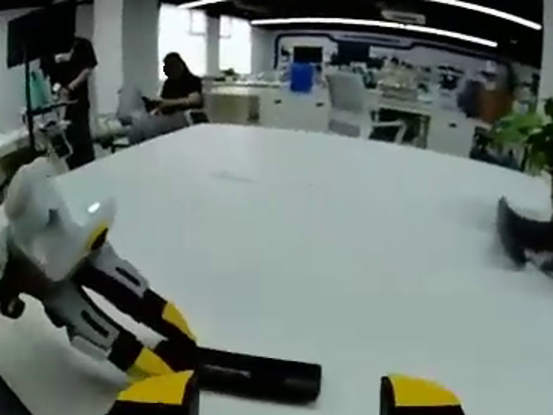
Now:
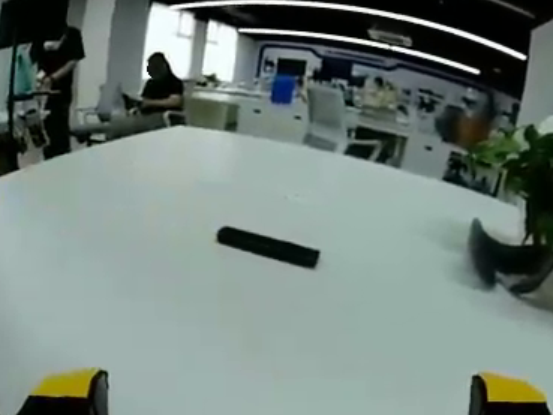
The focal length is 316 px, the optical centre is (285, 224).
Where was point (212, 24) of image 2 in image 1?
[223, 19]
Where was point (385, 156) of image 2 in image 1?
[411, 136]
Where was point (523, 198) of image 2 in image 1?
[549, 173]
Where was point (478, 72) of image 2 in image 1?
[495, 45]
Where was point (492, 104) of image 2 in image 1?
[512, 75]
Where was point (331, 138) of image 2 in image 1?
[355, 123]
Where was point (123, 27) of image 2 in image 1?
[134, 31]
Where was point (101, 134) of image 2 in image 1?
[124, 137]
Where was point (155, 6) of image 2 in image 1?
[163, 8]
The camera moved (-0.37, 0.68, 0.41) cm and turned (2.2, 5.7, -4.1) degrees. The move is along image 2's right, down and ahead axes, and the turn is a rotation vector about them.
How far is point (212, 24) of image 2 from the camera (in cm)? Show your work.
Same point in image 1: (223, 19)
Lens distortion: too large to triangulate
Estimated depth ≈ 482.9 cm
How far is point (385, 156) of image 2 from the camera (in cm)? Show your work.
Same point in image 1: (411, 136)
Lens distortion: too large to triangulate
Estimated depth ≈ 262.8 cm
